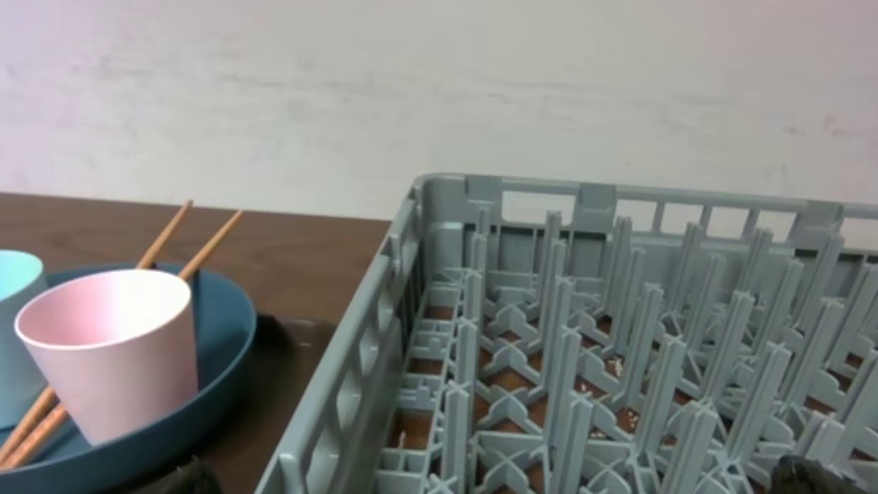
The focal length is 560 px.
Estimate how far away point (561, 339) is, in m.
0.290
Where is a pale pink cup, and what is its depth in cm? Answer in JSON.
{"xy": [103, 327], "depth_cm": 30.2}
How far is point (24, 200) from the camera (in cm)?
61.1
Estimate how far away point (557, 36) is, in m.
0.519
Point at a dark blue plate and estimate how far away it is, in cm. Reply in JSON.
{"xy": [72, 470], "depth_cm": 24.9}
